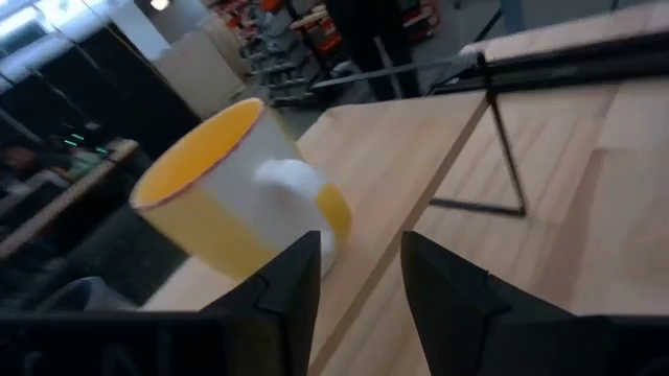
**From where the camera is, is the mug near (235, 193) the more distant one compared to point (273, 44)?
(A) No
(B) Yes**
(A)

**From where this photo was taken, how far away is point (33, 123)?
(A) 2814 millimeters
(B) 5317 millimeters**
(A)

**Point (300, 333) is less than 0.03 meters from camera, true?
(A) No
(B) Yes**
(A)

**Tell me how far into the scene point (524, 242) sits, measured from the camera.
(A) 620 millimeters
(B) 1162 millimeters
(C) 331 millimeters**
(C)

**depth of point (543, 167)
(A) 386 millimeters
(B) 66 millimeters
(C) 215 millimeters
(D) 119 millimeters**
(A)

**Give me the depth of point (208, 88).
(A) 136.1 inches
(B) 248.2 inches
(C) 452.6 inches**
(A)

